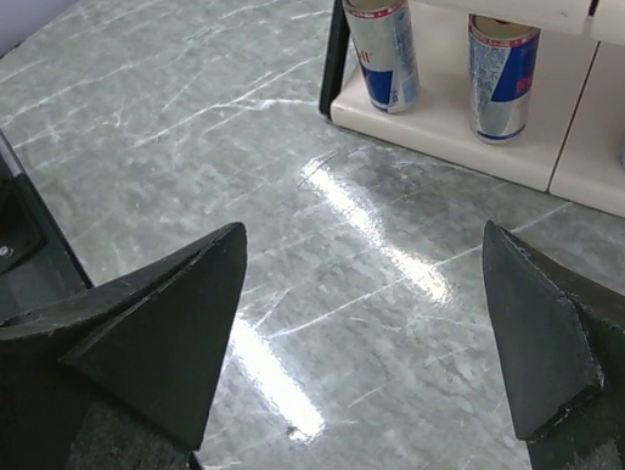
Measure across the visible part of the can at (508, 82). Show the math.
True span: about 4.8 cm
Opposite edges: (471, 77), (531, 85)
Span in the image = sqrt((531 - 471)^2 + (85 - 77)^2) = 61 px
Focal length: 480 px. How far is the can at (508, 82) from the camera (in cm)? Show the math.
Depth = focal length * true span / span in the image = 480 * 4.8 / 61 = 37.8 cm
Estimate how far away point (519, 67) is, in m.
0.358
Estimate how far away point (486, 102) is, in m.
0.396
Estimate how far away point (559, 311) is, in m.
0.084
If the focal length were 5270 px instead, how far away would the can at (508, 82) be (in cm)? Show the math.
Depth = focal length * true span / span in the image = 5270 * 4.8 / 61 = 414.7 cm
